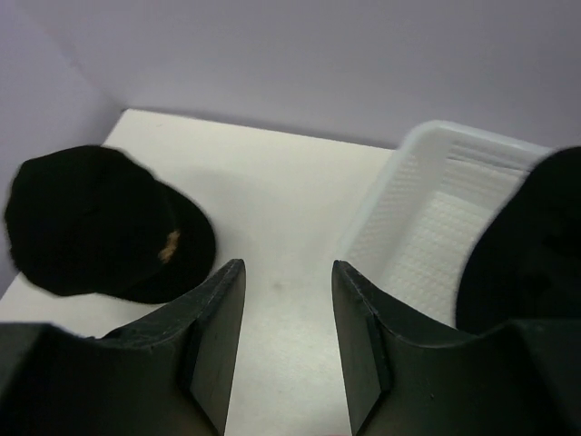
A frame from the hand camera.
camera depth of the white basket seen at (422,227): 0.48 meters
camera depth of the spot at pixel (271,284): 0.51 meters
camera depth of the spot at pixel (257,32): 0.46 meters
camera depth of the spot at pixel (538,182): 0.38 meters
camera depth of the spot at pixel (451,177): 0.48 meters
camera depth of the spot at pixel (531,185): 0.39 meters
